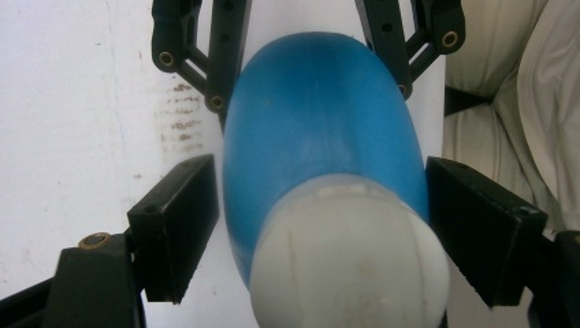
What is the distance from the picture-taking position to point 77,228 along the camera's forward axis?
292mm

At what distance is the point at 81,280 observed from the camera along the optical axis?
0.068 meters

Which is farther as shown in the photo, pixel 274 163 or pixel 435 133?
pixel 435 133

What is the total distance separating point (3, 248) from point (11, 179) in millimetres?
72

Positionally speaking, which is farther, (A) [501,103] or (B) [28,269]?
(A) [501,103]

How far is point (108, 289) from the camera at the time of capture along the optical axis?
2.59 inches

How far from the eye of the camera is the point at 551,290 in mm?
76

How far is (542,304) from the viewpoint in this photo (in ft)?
0.257

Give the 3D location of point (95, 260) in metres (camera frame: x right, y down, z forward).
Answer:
(-0.049, 0.024, 0.075)

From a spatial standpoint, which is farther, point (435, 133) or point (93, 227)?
point (93, 227)

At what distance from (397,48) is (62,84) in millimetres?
309

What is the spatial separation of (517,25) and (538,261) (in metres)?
0.408

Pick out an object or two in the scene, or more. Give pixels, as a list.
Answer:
- bottle [322, 149]

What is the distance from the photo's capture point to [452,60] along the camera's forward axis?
418mm

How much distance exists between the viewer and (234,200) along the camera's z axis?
0.062 m

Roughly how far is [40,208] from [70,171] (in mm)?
51

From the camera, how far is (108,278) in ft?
0.226

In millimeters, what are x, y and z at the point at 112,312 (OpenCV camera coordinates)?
(-36, 30, 60)
